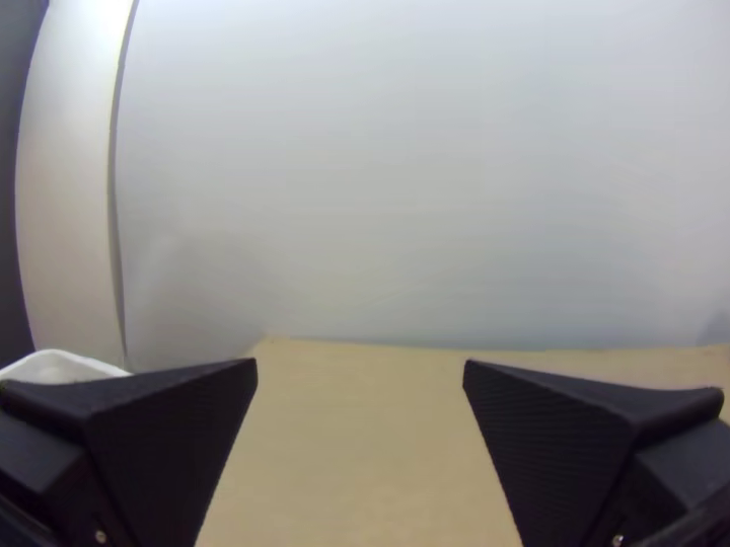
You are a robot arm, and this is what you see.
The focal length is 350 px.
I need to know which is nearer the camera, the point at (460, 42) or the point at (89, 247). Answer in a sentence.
Of the two, the point at (460, 42) and the point at (89, 247), the one nearest the camera is the point at (460, 42).

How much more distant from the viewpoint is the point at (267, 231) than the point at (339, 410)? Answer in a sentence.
The front-to-back separation from the point at (339, 410) back to the point at (267, 231) is 0.206 m.

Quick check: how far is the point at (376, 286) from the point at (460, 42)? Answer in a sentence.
The actual distance between the point at (376, 286) and the point at (460, 42) is close to 0.461 m.

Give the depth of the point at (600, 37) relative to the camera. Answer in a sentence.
The depth of the point at (600, 37) is 0.459 m.

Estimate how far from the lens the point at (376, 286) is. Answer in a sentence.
Measured from the camera, the point at (376, 286) is 0.585 m away.

